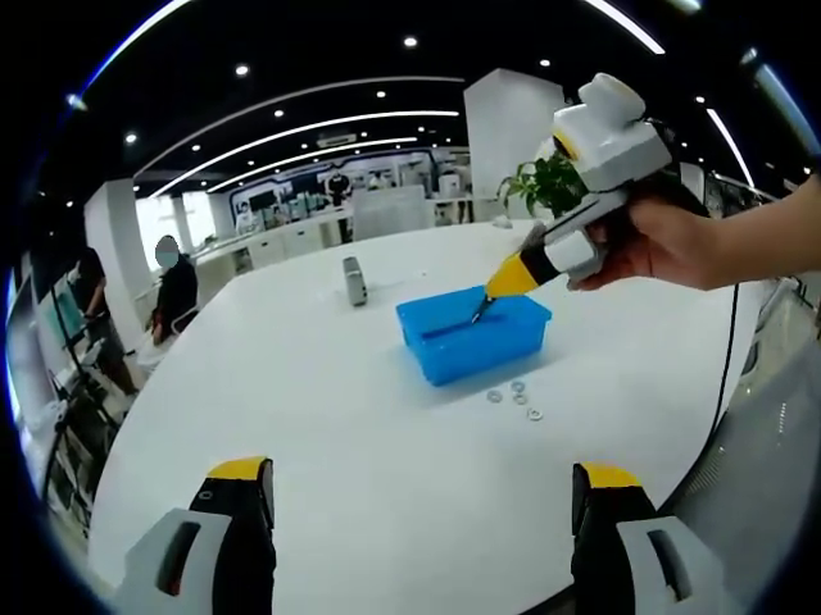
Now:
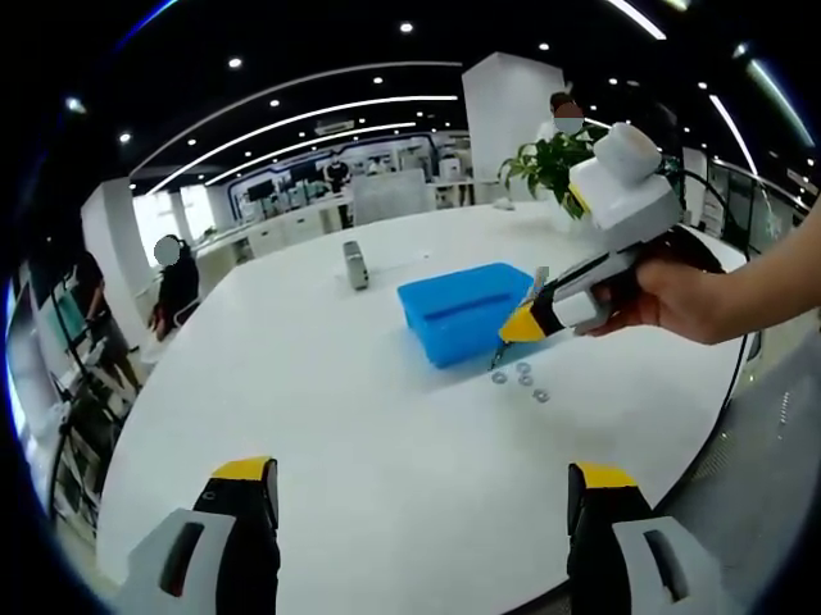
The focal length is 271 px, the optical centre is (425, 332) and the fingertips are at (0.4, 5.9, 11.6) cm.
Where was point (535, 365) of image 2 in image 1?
[530, 384]
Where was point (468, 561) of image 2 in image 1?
[466, 572]
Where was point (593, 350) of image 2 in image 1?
[588, 369]
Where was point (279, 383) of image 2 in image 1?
[276, 393]
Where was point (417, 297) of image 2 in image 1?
[415, 316]
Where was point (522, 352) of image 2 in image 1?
[517, 371]
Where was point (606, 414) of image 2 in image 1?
[601, 435]
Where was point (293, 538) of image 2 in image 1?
[289, 541]
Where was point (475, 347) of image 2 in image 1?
[471, 366]
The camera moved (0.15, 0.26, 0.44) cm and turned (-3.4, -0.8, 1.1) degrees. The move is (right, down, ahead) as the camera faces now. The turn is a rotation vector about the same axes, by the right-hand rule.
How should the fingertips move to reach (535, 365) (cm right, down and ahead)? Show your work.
Match in image 1: (530, 384)
Lens distortion: small
Without the rotation = (530, 384) rotated by (3.4, 0.8, -1.1) degrees = (534, 366)
Parallax in x = 534 - 535 = -1 px, too small to triangulate
Depth by eye: about 27.5 cm
Right of the camera: about 11.9 cm
Down from the camera: about 3.6 cm
Offset = (right, down, depth) - fingertips = (11.9, 3.6, 27.5) - (0.4, 5.9, 11.6) = (11.5, -2.3, 15.9) cm
Is that point where the fingertips would close? no
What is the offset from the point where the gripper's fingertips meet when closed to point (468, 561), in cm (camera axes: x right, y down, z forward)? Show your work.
Match in image 1: (466, 572)
Lens distortion: too large to triangulate
Depth by eye: about 13.0 cm
Right of the camera: about 2.8 cm
Down from the camera: about 15.2 cm
Offset = (right, down, depth) - fingertips = (2.8, 15.2, 13.0) - (0.4, 5.9, 11.6) = (2.4, 9.3, 1.4) cm
Is that point where the fingertips would close? no
